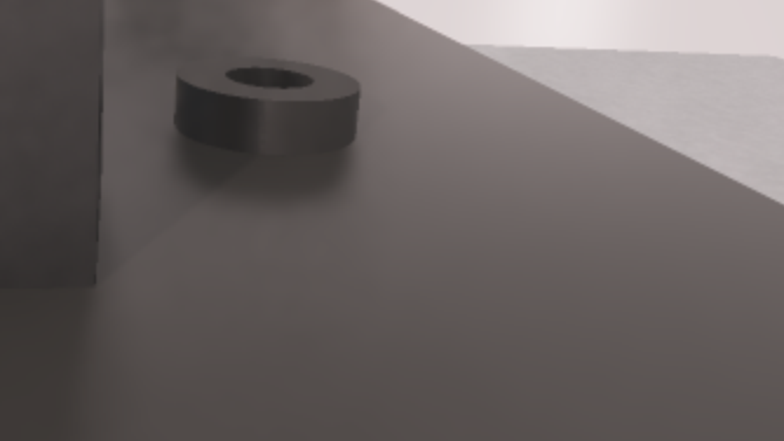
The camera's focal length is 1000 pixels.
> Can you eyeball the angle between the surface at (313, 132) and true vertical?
about 0°
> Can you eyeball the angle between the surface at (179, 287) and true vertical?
about 90°
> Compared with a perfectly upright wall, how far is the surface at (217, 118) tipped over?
about 0°
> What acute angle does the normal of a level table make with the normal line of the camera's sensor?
about 70°
